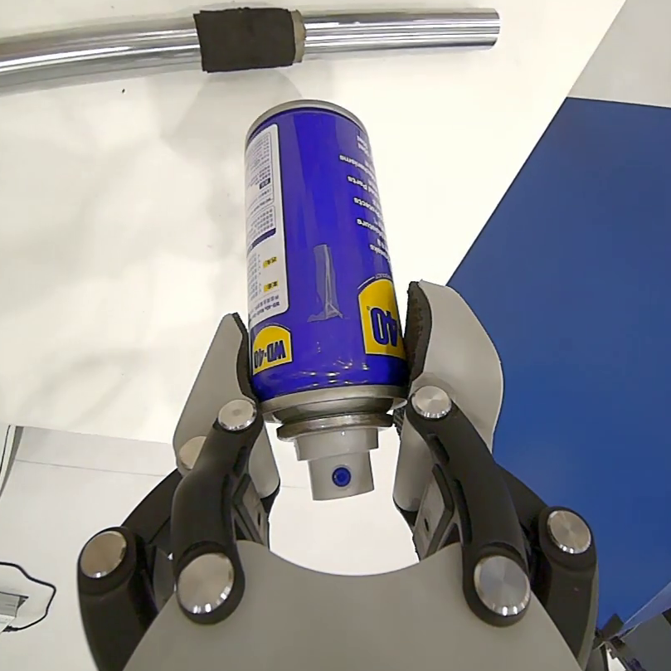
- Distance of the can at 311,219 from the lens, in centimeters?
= 11.1
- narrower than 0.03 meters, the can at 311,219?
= no
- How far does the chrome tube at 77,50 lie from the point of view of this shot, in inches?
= 4.9
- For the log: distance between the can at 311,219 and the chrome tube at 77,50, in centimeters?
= 10.3
